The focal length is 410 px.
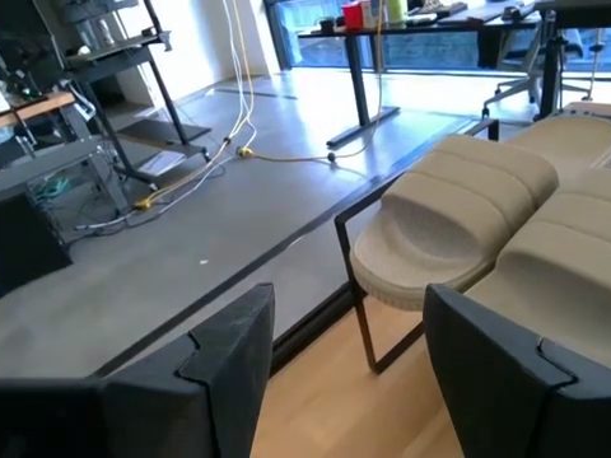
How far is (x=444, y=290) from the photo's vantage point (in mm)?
100

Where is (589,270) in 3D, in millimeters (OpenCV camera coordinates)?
(132, 19, 186)

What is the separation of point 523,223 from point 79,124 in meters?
2.886

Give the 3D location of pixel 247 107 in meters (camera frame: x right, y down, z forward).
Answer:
(-0.590, -1.241, 4.234)

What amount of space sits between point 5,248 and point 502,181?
262.8 centimetres

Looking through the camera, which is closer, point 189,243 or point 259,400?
point 259,400

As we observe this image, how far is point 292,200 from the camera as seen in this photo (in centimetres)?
248.8

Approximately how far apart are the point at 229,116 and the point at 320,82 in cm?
108.1

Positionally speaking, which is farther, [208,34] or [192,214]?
[208,34]

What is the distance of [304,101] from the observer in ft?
13.169

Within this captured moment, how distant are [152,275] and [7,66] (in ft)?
5.785

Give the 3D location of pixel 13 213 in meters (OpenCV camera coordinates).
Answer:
(-1.541, -0.084, 2.189)

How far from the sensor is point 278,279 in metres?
1.904

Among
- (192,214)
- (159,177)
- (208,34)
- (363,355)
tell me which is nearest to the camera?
(363,355)

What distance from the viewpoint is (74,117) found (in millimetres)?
2574

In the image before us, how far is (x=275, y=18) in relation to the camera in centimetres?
468.7

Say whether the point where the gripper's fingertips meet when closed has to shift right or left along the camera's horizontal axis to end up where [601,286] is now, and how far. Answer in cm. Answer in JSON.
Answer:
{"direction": "right", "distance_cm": 12.1}

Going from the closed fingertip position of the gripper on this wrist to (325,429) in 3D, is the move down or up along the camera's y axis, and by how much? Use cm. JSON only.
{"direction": "down", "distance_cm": 15.5}

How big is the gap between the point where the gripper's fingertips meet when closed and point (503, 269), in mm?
155

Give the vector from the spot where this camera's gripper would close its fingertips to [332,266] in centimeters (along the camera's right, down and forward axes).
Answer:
(11.3, 15.2, 178.3)

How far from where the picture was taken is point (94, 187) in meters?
2.867

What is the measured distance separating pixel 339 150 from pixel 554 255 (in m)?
2.785

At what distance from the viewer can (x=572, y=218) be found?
209 millimetres

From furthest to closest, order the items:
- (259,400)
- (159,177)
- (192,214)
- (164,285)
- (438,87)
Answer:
1. (438,87)
2. (159,177)
3. (192,214)
4. (164,285)
5. (259,400)

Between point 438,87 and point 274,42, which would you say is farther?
point 274,42

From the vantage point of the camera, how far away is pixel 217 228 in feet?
7.859

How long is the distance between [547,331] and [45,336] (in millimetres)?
2213
